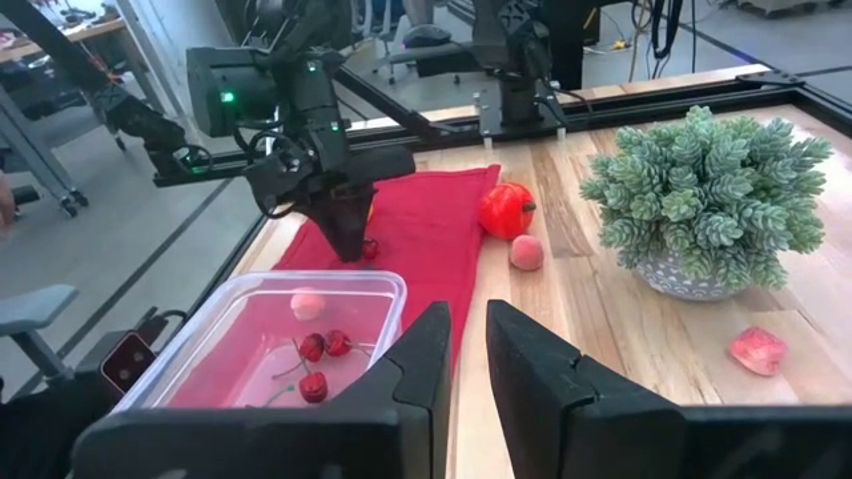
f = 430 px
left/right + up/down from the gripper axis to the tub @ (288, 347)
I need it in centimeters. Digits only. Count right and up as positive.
(-13.6, -17.0)
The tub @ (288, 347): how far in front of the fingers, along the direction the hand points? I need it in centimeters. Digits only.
23.3
